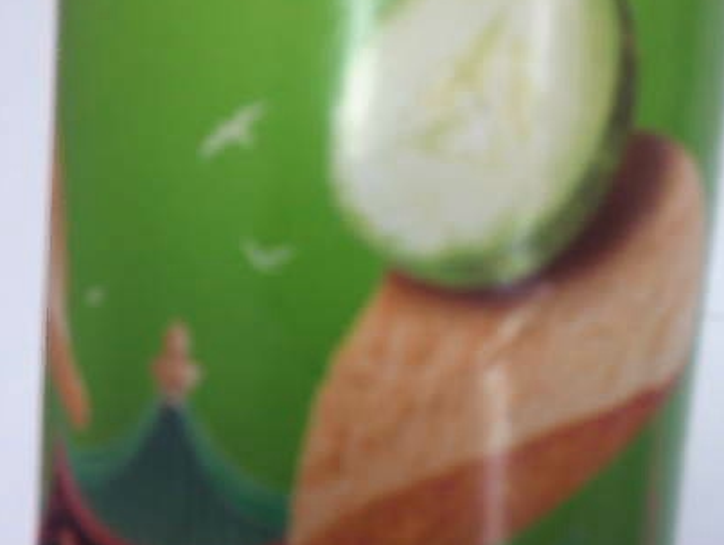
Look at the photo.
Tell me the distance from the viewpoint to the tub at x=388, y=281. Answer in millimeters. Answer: roughly 52 mm
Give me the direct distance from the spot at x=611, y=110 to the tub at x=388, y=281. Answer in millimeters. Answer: roughly 19 mm
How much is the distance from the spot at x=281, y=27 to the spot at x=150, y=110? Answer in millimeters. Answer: roughly 11 mm
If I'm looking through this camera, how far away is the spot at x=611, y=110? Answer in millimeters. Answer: roughly 53 mm
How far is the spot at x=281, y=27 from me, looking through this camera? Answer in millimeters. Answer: roughly 52 mm
